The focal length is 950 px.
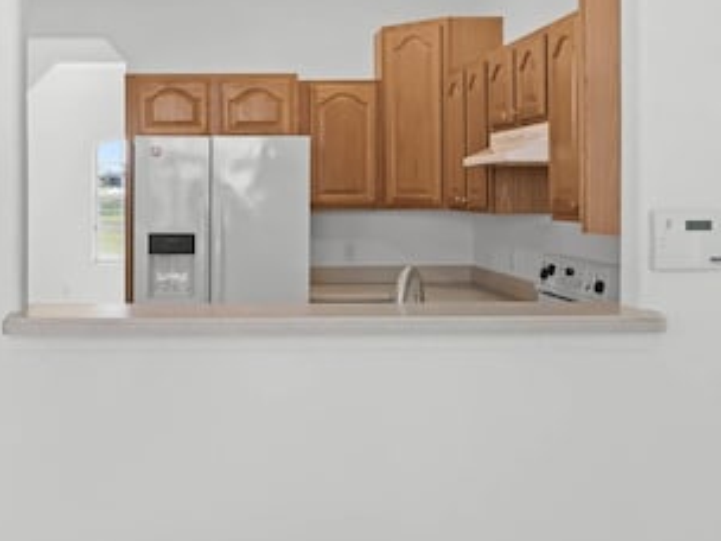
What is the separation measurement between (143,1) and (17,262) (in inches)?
146

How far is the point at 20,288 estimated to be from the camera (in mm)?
1986

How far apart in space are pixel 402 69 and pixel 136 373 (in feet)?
11.2

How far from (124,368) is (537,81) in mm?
2155

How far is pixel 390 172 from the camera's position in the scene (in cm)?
522

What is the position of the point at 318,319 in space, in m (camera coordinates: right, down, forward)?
(-0.09, 0.10, 2.06)

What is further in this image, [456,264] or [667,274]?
[456,264]

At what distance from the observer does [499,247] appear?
5388mm

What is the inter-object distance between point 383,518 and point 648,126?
40.4 inches

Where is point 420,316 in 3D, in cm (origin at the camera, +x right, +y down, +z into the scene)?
(12, 10, 211)

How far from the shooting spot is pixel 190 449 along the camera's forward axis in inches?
80.6

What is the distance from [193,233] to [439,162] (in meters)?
1.37

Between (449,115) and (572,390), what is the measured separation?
3.03m

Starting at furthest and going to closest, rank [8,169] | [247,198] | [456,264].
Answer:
1. [456,264]
2. [247,198]
3. [8,169]

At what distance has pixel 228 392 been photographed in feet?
6.74

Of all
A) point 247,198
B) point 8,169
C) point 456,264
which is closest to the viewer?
point 8,169

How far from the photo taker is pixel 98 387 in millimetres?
2002

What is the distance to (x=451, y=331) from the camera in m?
2.12

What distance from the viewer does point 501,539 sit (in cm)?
217

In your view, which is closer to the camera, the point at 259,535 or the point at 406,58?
the point at 259,535

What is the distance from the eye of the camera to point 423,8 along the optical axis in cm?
556

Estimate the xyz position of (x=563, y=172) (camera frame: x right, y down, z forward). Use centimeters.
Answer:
(66, -33, 325)

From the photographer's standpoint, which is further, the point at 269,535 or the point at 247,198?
the point at 247,198
